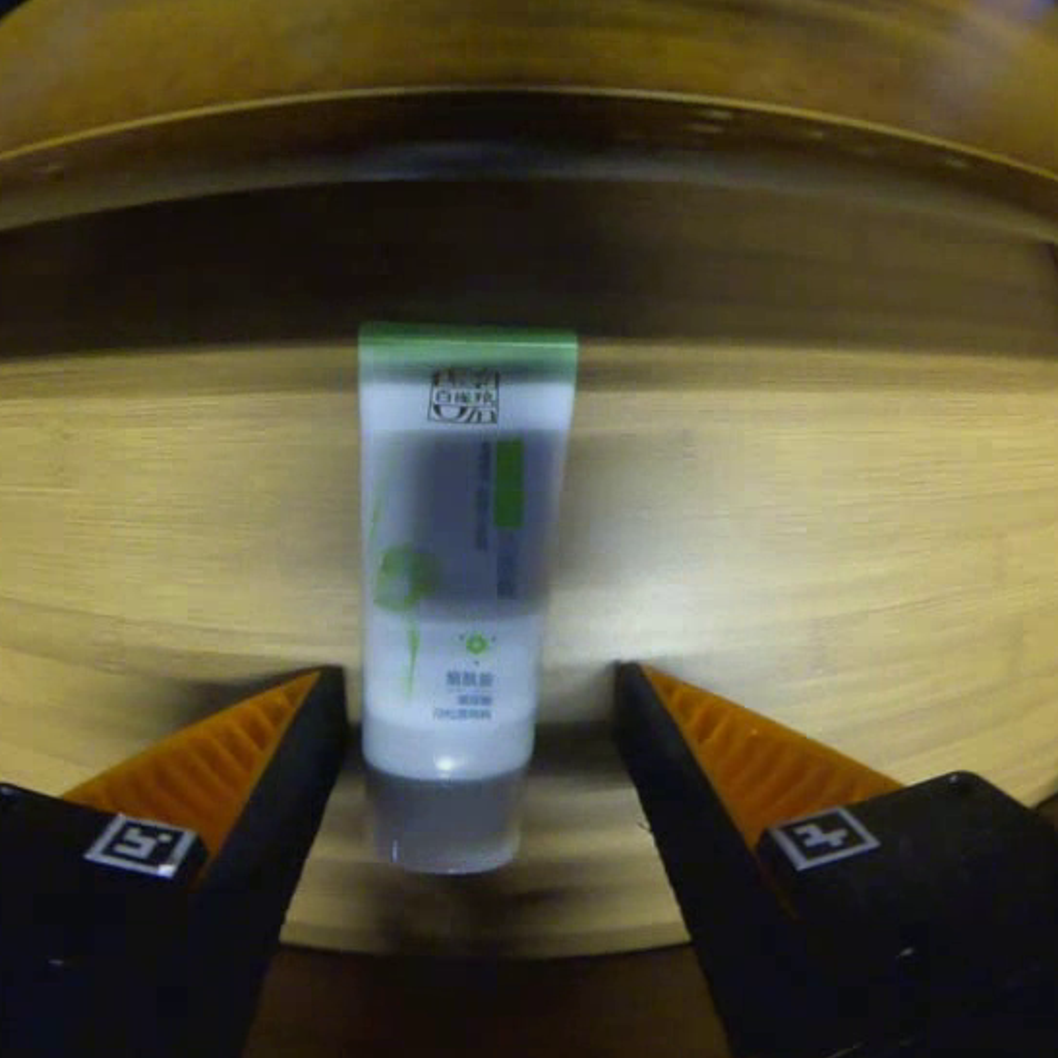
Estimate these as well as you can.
Verify: width of the cleanser tube > 2 cm?
yes
camera to the cleanser tube distance pls
I need it in cm. A rough figure will do.
13 cm
